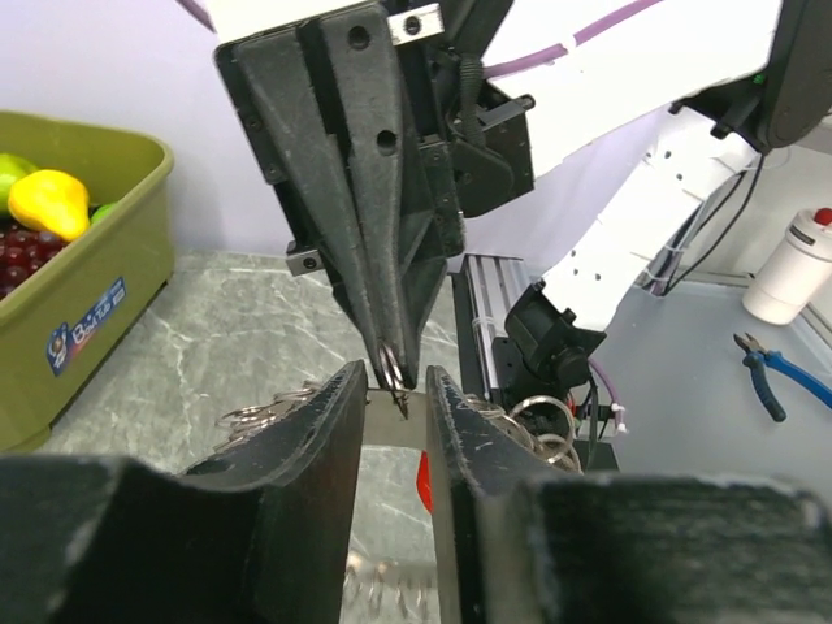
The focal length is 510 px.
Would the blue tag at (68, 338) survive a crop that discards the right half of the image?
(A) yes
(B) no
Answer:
(A)
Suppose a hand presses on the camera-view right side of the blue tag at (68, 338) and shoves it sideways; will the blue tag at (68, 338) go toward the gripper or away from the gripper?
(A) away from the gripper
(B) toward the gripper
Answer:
(A)
